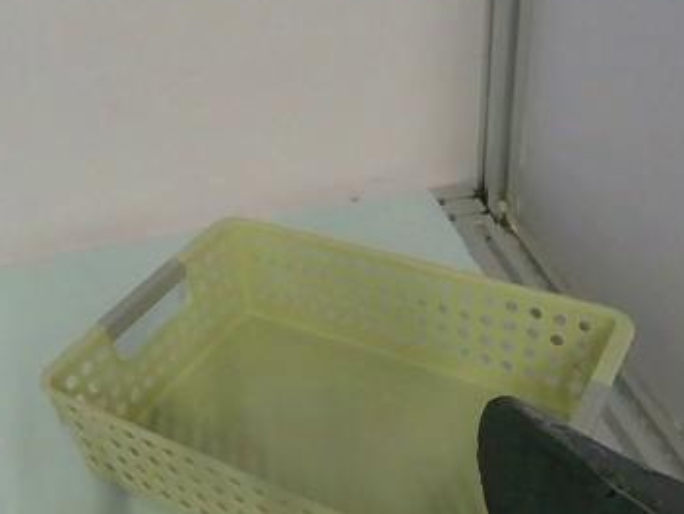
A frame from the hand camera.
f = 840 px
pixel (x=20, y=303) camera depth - 67.4cm
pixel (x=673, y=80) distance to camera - 54.8cm
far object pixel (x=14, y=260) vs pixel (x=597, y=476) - Pixel (x=14, y=260)
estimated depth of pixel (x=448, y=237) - 73.4cm
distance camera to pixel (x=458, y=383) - 57.6cm
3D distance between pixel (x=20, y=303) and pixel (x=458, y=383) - 36.5cm
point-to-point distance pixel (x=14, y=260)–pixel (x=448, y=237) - 40.7cm
